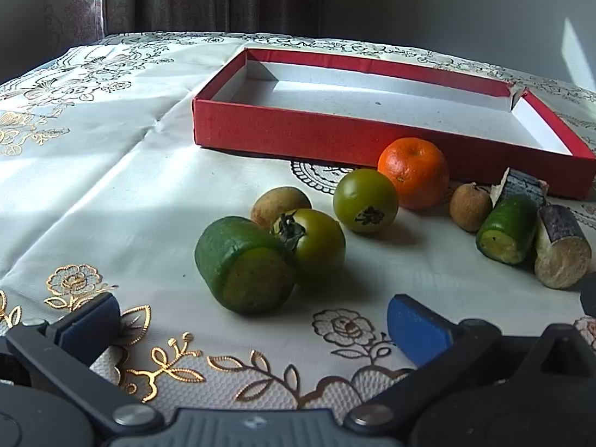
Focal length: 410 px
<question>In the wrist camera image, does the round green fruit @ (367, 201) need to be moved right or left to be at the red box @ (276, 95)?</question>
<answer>Left.</answer>
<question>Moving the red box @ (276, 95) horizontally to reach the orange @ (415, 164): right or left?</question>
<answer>Right.</answer>
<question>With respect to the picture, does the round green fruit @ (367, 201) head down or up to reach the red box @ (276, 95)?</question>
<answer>Up.</answer>
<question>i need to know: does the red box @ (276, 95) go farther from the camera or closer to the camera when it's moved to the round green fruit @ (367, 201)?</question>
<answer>Closer.</answer>
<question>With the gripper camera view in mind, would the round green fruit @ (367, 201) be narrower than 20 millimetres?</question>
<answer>No.</answer>
